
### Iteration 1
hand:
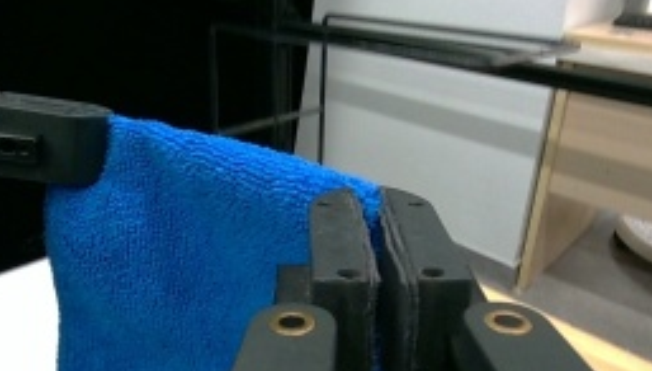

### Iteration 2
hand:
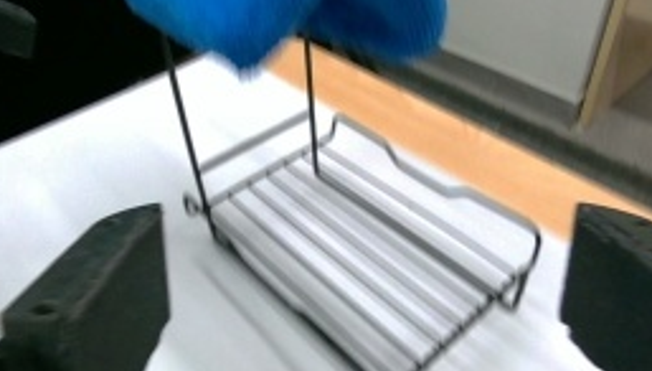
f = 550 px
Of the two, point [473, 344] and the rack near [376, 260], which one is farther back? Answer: the rack near [376, 260]
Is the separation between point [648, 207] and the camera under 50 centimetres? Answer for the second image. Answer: nope
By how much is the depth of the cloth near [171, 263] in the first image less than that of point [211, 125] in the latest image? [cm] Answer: 37.2 centimetres
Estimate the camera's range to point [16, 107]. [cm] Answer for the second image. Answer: 141.9 centimetres
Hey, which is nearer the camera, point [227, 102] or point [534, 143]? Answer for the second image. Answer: point [227, 102]
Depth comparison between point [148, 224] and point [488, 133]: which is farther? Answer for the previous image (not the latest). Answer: point [488, 133]
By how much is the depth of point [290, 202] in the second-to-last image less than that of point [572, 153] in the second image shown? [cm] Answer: 131.7 centimetres
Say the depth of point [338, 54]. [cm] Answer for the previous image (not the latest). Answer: 182.0 centimetres
